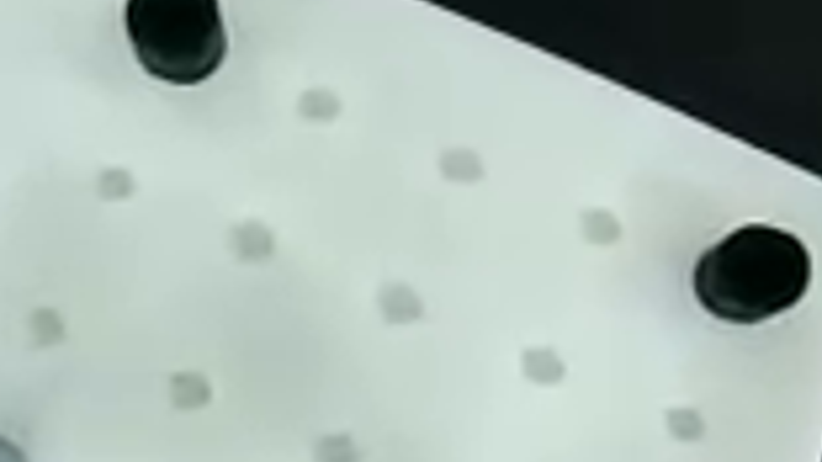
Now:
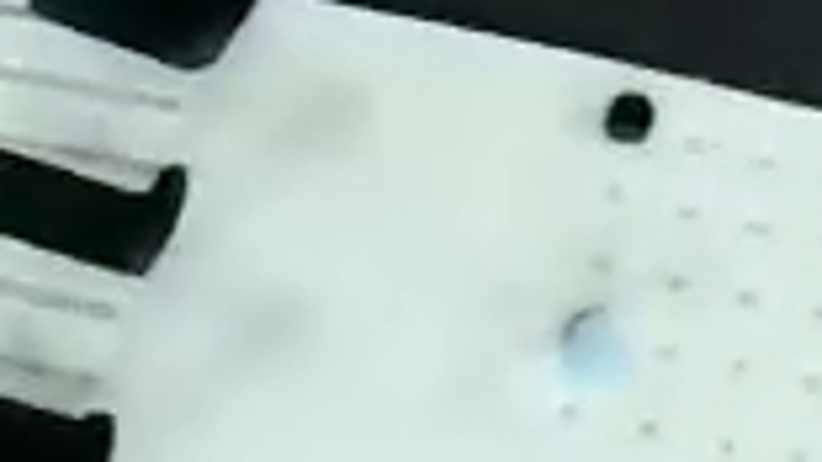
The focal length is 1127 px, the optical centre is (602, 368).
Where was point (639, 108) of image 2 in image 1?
[189, 8]
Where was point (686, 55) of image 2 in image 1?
out of view
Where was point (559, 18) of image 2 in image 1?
out of view
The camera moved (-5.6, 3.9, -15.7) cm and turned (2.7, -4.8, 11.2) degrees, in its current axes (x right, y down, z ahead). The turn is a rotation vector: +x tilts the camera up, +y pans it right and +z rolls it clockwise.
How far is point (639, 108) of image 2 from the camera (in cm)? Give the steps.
Same point in image 1: (189, 8)
Lens distortion: too large to triangulate
Estimated depth ≈ 28.8 cm
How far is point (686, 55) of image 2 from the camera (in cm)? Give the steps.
Same point in image 1: out of view, so can't triangulate
Estimated depth ≈ 31.2 cm
